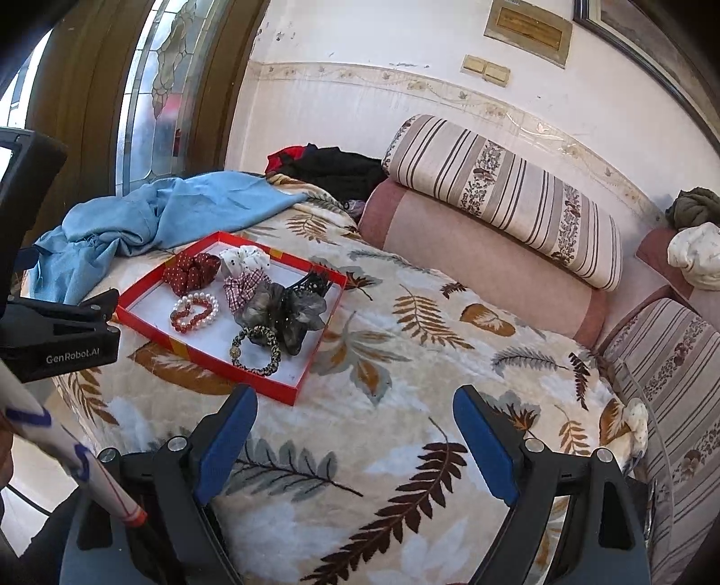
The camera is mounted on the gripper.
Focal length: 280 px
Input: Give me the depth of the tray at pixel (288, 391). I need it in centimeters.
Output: about 25.9 cm
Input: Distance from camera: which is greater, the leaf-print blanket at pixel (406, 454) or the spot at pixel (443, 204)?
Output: the spot at pixel (443, 204)
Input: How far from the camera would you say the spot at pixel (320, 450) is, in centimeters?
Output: about 23.9 cm
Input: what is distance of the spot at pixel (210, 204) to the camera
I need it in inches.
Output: about 24.0 in
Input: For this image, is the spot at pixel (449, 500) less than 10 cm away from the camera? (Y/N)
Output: N
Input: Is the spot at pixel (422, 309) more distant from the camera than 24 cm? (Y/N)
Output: Y
